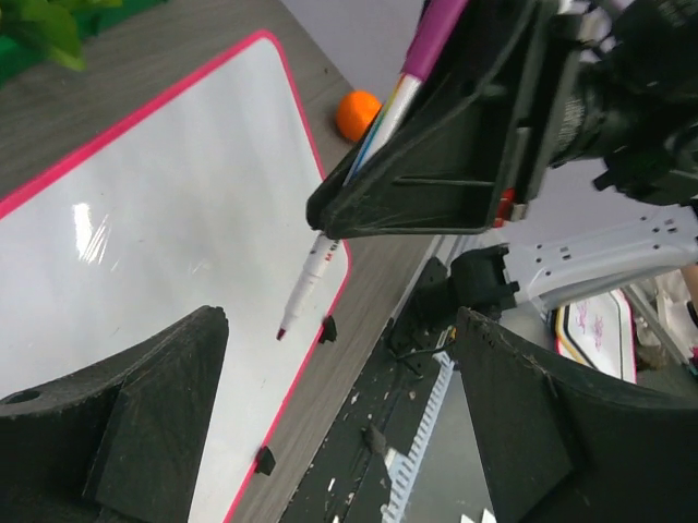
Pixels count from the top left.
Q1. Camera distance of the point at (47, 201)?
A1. 19.7 centimeters

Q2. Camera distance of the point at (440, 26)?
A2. 17.1 centimeters

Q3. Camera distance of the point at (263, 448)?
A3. 36.9 centimeters

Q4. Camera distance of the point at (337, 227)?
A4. 17.5 centimeters

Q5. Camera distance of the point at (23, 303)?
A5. 19.0 centimeters

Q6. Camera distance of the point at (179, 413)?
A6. 10.8 centimeters

